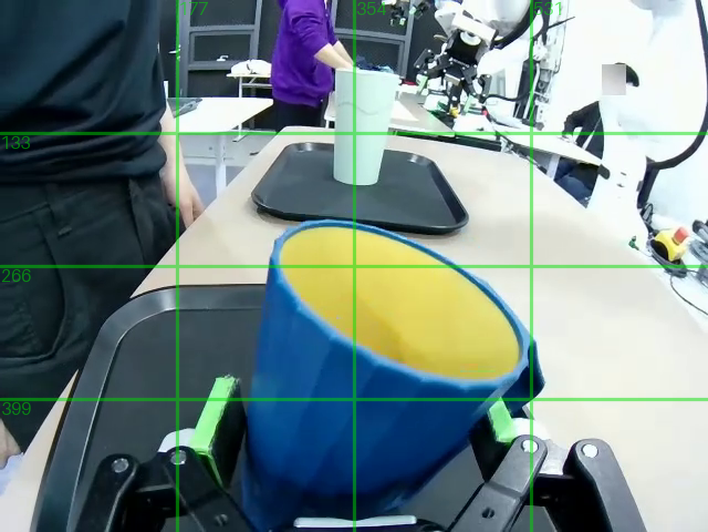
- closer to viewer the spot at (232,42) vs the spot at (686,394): the spot at (686,394)
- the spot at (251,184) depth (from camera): 51 centimetres
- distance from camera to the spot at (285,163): 60 centimetres
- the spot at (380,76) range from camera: 47 centimetres
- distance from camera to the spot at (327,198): 48 centimetres
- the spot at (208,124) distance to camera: 93 centimetres
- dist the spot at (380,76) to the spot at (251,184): 22 centimetres
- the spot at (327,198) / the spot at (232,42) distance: 460 centimetres
